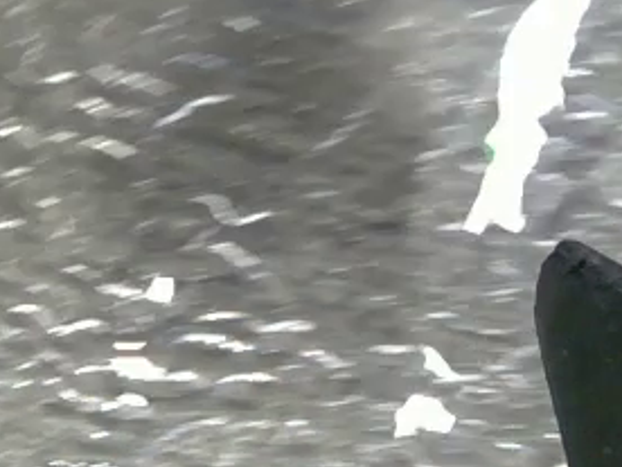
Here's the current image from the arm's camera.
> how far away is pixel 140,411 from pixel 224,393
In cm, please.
1.8cm.
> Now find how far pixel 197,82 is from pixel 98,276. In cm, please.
4.4cm.
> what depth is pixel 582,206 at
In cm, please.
19.9cm.
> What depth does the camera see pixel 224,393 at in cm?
20.6cm.
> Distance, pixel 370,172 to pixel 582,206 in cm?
4.4cm.
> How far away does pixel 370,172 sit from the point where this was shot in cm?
19.3cm.
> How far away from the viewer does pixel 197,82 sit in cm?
18.5cm.
